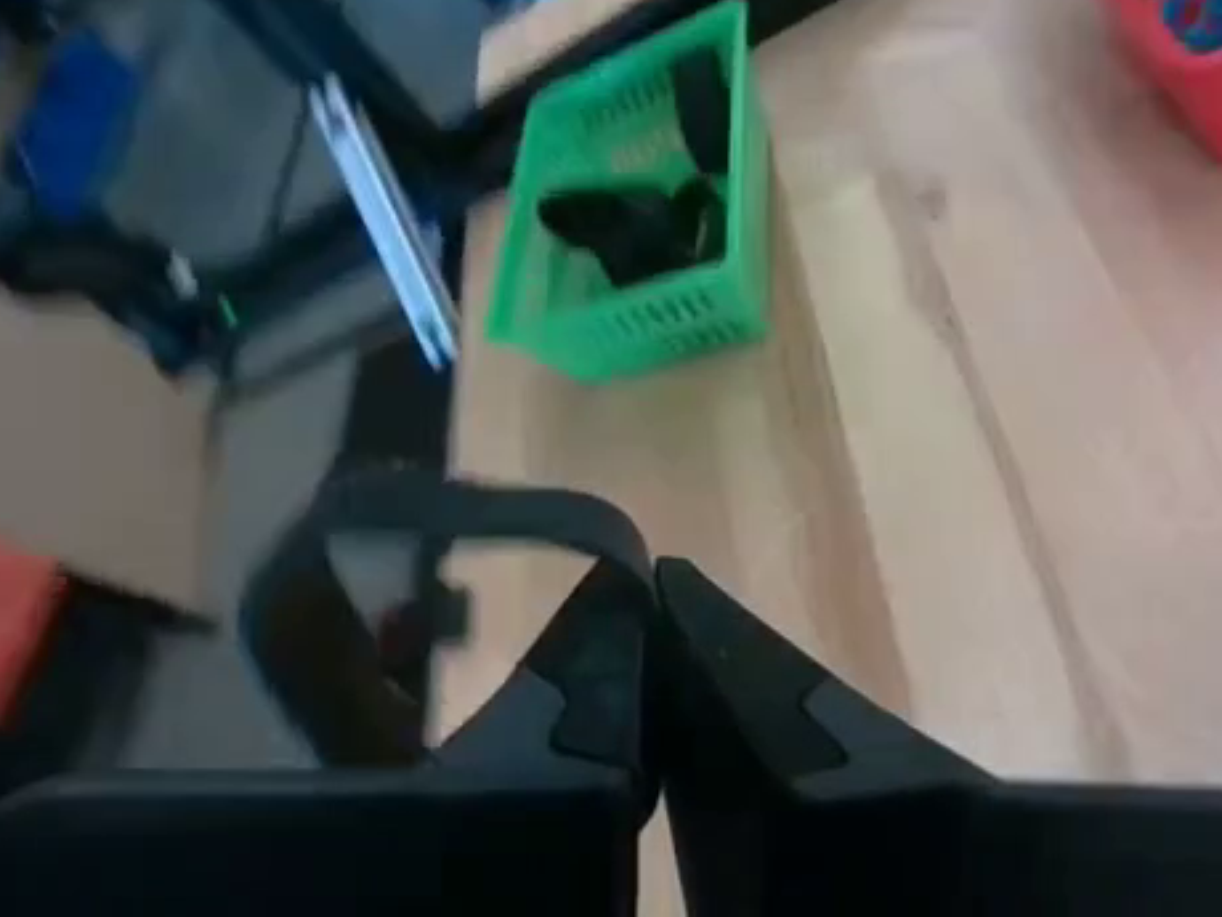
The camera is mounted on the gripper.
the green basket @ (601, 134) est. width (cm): 11.8
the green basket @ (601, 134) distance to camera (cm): 42.8
